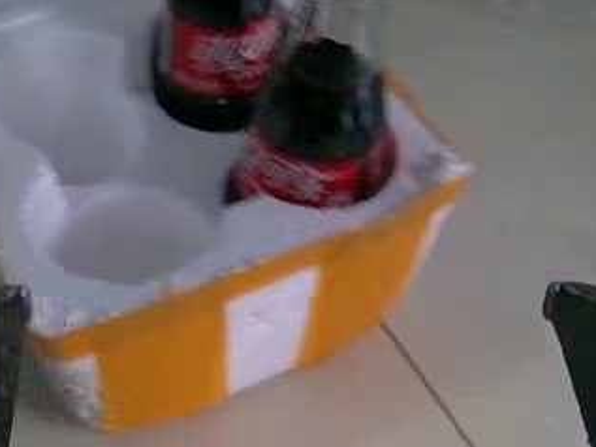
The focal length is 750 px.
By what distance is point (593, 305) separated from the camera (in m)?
0.098

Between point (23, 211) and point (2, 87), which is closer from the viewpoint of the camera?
point (23, 211)

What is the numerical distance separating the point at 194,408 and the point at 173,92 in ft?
0.452

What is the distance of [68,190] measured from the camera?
0.301 metres

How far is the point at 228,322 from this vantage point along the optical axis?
27.3cm

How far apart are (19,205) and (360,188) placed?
0.409 ft

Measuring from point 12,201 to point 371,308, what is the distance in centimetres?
16.0

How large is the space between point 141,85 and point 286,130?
10.7 cm

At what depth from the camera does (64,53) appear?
33.0cm

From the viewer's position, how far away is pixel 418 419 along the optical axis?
336 mm

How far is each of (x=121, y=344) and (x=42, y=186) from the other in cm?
7.5

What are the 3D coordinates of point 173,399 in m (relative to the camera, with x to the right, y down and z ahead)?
(-0.051, 0.072, 0.297)

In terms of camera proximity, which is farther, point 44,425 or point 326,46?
point 44,425

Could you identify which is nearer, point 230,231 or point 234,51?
point 230,231

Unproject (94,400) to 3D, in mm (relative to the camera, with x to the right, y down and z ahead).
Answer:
(-75, 66, 266)

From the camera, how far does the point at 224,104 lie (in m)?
0.325

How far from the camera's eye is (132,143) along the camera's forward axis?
32.4 cm

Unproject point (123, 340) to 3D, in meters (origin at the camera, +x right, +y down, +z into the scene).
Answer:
(-0.059, 0.040, 0.244)

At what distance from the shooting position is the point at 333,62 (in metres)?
0.252

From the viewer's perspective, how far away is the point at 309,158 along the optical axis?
0.264 meters

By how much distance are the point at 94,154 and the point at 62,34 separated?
0.203 feet
